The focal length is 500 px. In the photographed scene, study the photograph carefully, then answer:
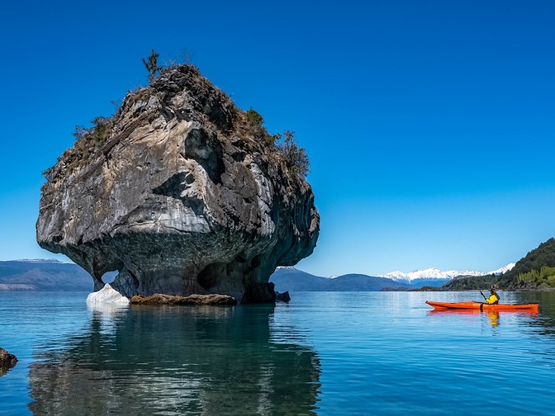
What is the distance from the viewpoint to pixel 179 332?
25.4 m

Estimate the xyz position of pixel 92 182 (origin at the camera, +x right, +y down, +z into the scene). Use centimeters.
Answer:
(-1862, -254, 5101)

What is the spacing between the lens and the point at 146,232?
4458cm

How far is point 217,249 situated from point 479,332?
83.6 ft

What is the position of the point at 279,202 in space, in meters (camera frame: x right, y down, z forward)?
(0.21, -0.56, 52.91)

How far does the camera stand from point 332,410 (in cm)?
1049

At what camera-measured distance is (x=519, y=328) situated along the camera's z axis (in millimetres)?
28317

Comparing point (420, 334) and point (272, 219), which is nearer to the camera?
point (420, 334)

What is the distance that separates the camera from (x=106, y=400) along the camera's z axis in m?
11.2

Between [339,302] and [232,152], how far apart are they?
3876cm

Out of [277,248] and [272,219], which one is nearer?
[272,219]

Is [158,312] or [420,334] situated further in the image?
[158,312]

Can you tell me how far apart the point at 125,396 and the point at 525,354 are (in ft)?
47.2

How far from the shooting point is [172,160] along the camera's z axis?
44.5 m

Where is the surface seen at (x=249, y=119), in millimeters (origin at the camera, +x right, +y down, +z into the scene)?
(-3184, -10196, 58050)

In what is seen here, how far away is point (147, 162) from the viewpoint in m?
45.7

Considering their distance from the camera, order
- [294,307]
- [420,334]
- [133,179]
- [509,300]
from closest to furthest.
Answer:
[420,334] < [133,179] < [294,307] < [509,300]

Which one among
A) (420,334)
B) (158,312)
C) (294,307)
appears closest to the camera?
(420,334)

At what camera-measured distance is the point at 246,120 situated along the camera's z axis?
5711 cm

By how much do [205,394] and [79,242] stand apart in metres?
42.9

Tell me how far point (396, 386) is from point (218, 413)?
495 centimetres

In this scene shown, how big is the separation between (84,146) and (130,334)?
3867 centimetres

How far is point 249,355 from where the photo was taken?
1819cm
